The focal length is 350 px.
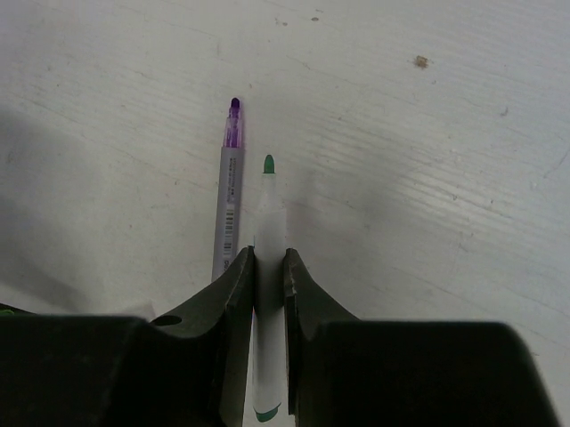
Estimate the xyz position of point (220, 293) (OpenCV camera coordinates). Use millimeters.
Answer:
(-18, 20, 95)

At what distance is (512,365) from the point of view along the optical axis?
32 mm

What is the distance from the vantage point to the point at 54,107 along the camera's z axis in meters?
0.213

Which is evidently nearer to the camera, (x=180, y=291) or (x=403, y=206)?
(x=403, y=206)

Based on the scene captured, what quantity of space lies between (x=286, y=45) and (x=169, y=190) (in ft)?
0.332

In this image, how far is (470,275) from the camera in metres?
0.168

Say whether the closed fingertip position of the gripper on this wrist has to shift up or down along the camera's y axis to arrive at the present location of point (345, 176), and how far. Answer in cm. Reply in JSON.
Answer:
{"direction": "up", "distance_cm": 3.8}

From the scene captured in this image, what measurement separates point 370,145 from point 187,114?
0.101 meters

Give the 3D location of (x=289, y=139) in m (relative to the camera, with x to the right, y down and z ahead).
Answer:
(0.002, -0.041, 0.181)

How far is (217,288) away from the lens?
0.100 m

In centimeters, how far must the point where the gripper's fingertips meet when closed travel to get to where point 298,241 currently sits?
3.9

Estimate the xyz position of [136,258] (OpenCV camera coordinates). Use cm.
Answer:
(-9.0, 2.4, 21.1)

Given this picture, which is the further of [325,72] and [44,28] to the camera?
[44,28]

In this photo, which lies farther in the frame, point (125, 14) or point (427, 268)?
point (125, 14)

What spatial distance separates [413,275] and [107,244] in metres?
0.179

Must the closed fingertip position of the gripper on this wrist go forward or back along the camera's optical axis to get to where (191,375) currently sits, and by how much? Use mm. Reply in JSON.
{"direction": "back", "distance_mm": 95}

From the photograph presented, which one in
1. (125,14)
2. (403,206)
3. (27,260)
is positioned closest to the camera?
(403,206)

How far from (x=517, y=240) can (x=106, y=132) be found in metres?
0.228

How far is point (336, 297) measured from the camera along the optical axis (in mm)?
184

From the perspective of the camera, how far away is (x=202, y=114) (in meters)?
0.191

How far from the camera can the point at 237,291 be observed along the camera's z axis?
0.097 m

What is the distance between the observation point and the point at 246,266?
0.397 ft

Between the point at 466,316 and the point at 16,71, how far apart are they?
0.975 feet

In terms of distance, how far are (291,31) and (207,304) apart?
147mm

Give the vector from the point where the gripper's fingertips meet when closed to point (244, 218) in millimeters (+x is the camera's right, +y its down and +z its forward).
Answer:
(-16, -17, 42)

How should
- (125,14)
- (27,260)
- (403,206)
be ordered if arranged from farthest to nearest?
(27,260) > (125,14) > (403,206)

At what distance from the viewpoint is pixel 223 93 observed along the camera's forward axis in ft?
0.612
